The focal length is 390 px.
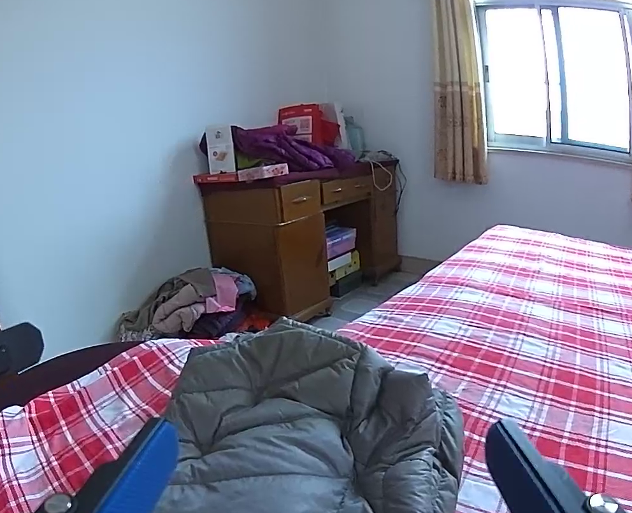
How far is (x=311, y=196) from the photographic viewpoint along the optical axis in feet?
6.036

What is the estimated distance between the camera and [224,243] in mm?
1984

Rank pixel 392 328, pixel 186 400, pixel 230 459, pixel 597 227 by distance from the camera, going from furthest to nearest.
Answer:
1. pixel 597 227
2. pixel 392 328
3. pixel 186 400
4. pixel 230 459

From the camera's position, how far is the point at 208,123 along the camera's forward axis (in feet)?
6.574

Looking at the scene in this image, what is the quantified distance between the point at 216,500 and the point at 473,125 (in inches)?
87.37

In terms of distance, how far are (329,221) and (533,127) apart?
132.3cm

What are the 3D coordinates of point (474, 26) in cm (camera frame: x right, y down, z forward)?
(88.3, -136.4, 186.4)

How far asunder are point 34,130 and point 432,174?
2.152 meters

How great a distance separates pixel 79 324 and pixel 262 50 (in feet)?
6.098

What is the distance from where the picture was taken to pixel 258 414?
0.299 metres

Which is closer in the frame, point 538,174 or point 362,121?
point 538,174

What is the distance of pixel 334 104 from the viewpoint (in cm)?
235.6

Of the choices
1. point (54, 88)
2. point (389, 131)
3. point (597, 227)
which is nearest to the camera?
point (54, 88)

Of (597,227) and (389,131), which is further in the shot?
(389,131)

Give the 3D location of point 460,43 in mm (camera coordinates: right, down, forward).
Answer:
(795, -1240, 1902)

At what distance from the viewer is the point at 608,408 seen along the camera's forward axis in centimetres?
37.3

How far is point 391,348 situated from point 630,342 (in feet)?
1.443

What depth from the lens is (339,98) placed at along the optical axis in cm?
260.4

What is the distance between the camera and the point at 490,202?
214.1 cm

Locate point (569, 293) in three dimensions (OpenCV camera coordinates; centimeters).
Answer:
(55.8, 6.3, 73.9)

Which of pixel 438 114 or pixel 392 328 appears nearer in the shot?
pixel 392 328

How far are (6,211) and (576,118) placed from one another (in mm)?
2797

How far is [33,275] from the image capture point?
138.0 cm
